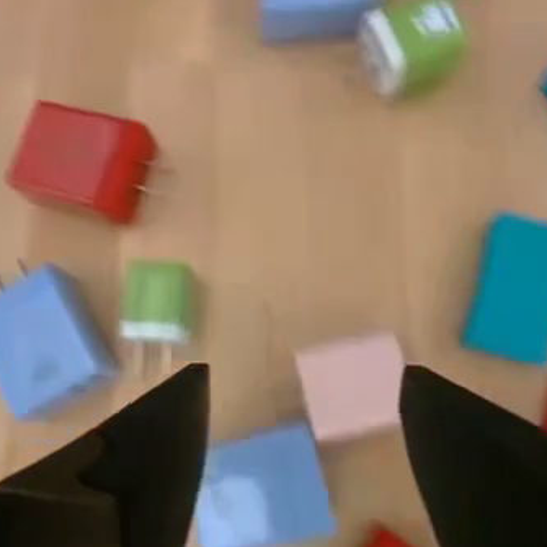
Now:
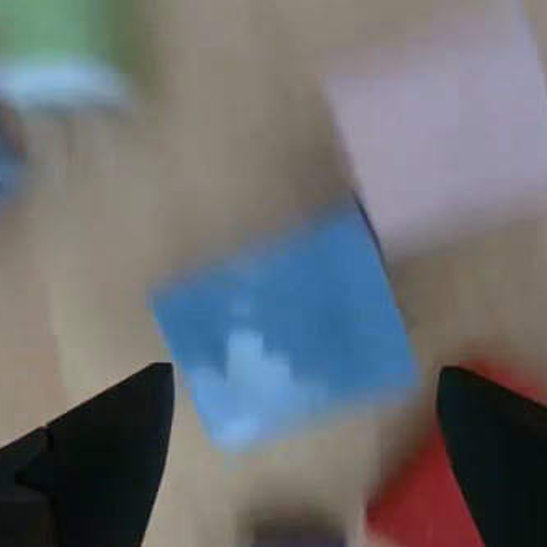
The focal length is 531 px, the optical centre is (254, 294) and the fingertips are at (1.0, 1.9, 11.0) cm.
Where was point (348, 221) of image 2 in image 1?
[298, 428]
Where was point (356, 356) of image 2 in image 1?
[297, 509]
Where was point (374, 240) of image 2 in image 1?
[312, 441]
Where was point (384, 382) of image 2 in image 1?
[312, 529]
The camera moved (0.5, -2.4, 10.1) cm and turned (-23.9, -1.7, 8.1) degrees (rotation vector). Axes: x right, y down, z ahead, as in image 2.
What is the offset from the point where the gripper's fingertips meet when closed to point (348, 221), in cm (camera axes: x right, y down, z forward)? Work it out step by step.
Match in image 1: (298, 428)
Lens distortion: small
Without the rotation = (298, 428) rotated by (23.9, 1.7, -8.1) degrees = (316, 195)
Parallax in x = 316 - 348 = -32 px
Pixels from centre = 316 - 254 = 62 px
Depth = (focal length * move right - pixels from centre * move ahead) / parallax = (531 * 0.5 - 62 * 10.1) / (-32) = (265.5 - 626.2) / (-32) = -360.7 / (-32) = 11.3 cm
Right of the camera = (x - centre x) * depth / focal length = (348 - 254) * 11.3 / 531 = 2.0 cm
Down from the camera = (y - centre y) * depth / focal length = (221 - 294) * 11.3 / 531 = -1.6 cm
From the fingertips = (right, down, depth) - fingertips = (2.0, -1.6, 11.3) - (1.0, 1.9, 11.0) = (1.0, -3.5, 0.3) cm
Would closing now pinch that exact spot? no
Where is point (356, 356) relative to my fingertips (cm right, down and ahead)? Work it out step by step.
Match in image 1: (297, 509)
Lens distortion: small
Without the rotation = (297, 509) rotated by (23.9, 1.7, -8.1) degrees = (322, 269)
Parallax in y = 269 - 356 = -87 px
Pixels from centre = 269 - 294 = -25 px
Depth = (focal length * move down - pixels from centre * move ahead) / parallax = (531 * (-2.4) - (-25) * 10.1) / (-87) = (-1274.4 - (-252.5)) / (-87) = -1021.9 / (-87) = 11.7 cm
Right of the camera = (x - centre x) * depth / focal length = (356 - 254) * 11.7 / 531 = 2.2 cm
Down from the camera = (y - centre y) * depth / focal length = (356 - 294) * 11.7 / 531 = 1.4 cm
From the fingertips = (right, down, depth) - fingertips = (2.2, 1.4, 11.7) - (1.0, 1.9, 11.0) = (1.2, -0.5, 0.7) cm
Would closing now pinch that exact spot? maybe
